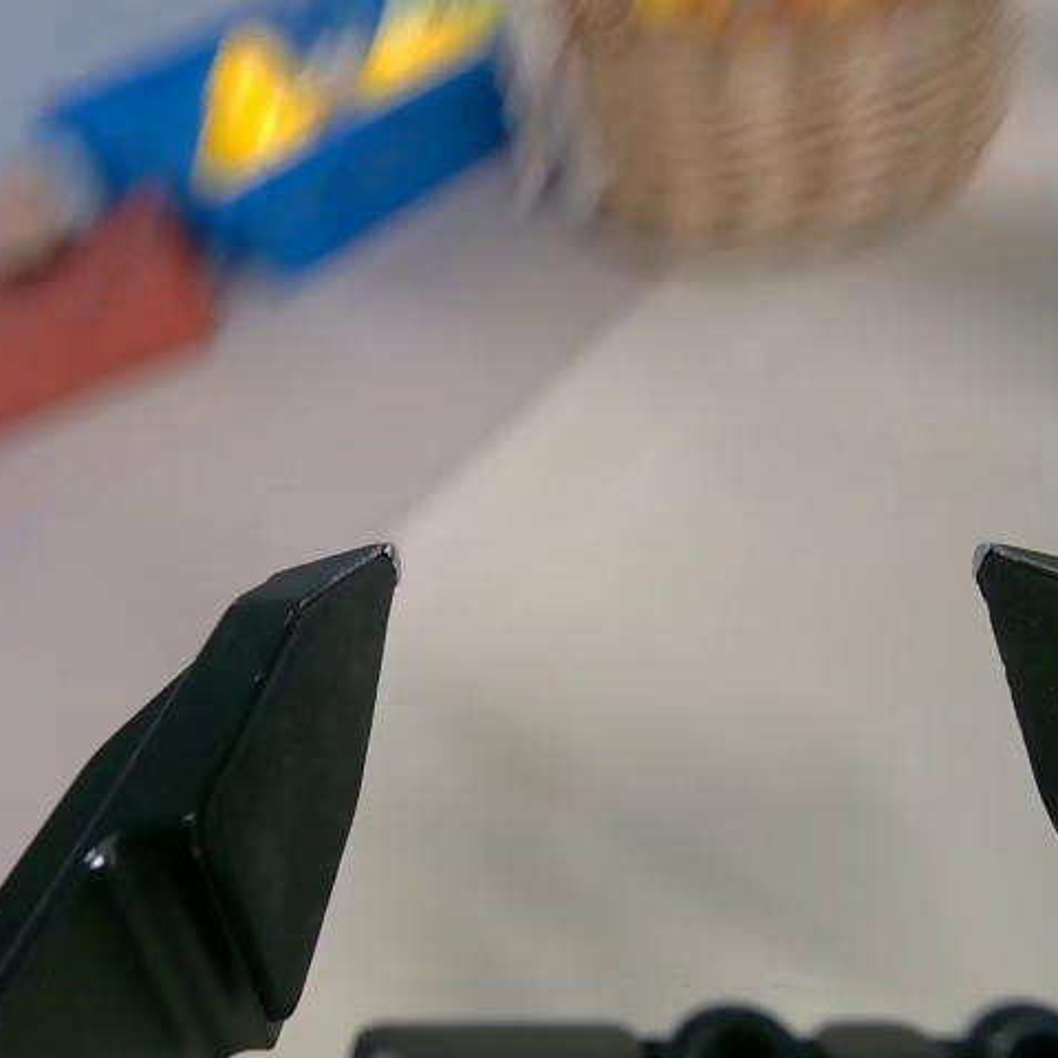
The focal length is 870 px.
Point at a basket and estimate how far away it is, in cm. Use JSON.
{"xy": [832, 131], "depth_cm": 32.1}
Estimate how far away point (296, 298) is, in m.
0.426
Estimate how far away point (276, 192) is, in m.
0.409
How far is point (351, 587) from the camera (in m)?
0.087
